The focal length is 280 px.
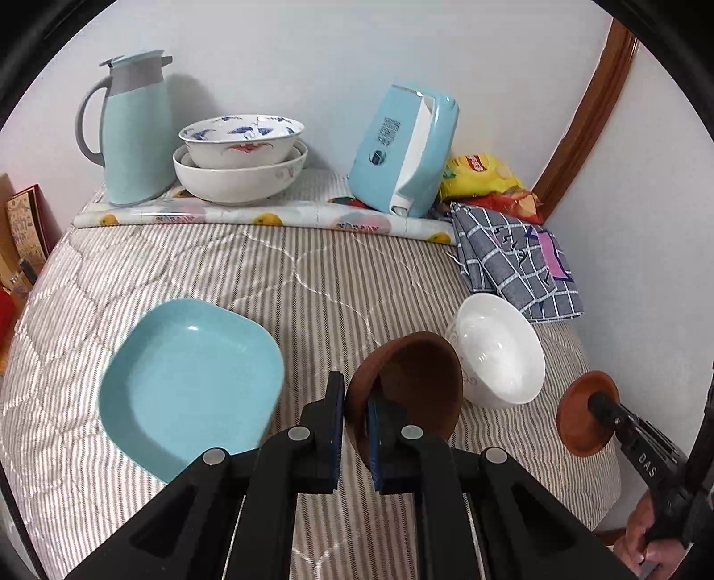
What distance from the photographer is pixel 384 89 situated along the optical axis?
354 mm

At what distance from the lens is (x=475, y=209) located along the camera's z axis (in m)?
0.364

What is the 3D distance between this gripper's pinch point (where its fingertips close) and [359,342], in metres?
0.138

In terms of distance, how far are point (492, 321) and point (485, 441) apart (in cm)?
13.1

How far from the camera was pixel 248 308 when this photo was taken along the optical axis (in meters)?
0.258

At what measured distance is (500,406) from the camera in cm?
21.2

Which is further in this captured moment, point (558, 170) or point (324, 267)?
point (558, 170)

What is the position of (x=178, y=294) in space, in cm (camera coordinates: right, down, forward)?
(-18.1, -1.7, 24.5)

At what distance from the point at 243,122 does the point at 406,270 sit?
0.357m

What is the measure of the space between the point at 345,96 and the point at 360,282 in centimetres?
33.2

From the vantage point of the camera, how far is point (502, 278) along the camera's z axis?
31.4cm

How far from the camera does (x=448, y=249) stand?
1.321ft

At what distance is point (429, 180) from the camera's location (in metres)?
0.301

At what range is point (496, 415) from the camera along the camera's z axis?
0.828ft

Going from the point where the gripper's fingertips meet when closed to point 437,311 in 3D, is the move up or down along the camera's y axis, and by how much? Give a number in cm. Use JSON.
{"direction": "up", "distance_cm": 3.3}

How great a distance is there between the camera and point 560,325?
38.4 cm

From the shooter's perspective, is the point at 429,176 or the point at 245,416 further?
the point at 429,176

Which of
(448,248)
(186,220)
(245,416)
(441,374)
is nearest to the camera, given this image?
(441,374)

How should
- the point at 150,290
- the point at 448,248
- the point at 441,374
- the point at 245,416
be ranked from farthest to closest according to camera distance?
the point at 448,248 → the point at 150,290 → the point at 245,416 → the point at 441,374

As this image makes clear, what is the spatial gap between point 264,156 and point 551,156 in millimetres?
658

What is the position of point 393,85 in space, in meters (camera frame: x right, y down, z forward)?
(0.059, -0.318, 0.289)

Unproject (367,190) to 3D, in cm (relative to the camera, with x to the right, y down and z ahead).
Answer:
(2.3, -18.0, 38.3)

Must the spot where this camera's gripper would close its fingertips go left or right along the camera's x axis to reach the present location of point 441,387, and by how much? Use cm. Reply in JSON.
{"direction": "right", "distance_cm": 4.5}

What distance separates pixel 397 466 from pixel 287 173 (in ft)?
1.093

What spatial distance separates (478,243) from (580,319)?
39.6 centimetres

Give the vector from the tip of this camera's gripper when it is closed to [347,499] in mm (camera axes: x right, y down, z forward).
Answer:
(-3, 113, 49)

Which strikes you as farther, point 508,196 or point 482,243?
point 508,196
